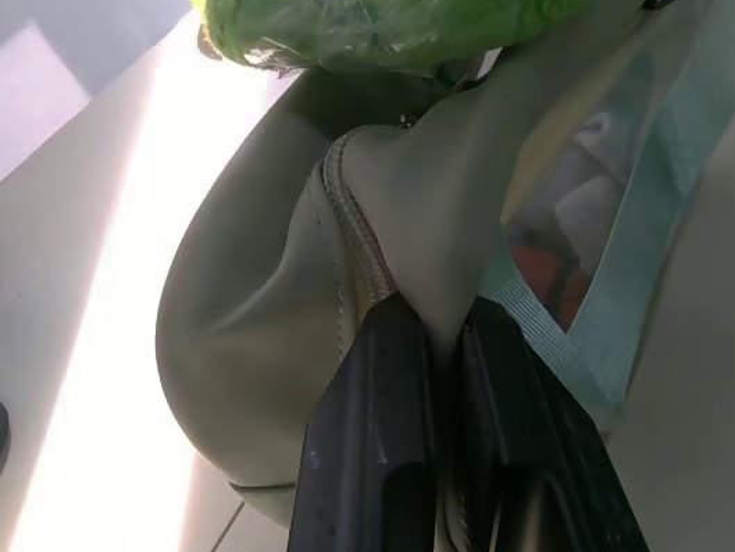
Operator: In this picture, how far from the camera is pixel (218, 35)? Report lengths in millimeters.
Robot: It's 107 mm away.
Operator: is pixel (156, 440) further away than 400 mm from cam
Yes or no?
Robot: no
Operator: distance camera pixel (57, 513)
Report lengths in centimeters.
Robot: Close to 26.1 cm.
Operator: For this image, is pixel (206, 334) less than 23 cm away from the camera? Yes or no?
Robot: yes
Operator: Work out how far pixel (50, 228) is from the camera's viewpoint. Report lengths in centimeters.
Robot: Pixel (50, 228) sits about 41.8 cm away.
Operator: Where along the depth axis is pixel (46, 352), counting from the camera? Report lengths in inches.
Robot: About 13.2 in from the camera.
